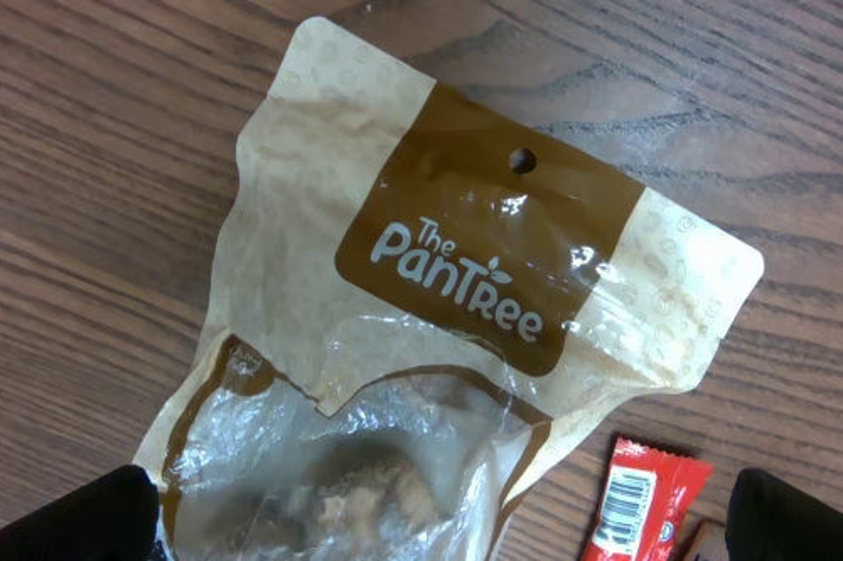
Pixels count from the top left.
From the wrist camera's view, if the gripper slides left, is it moving toward or away from the printed barcode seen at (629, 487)? Answer: Away from
In standard image coordinates, is the x value of the printed barcode less than half the image width? Answer: No
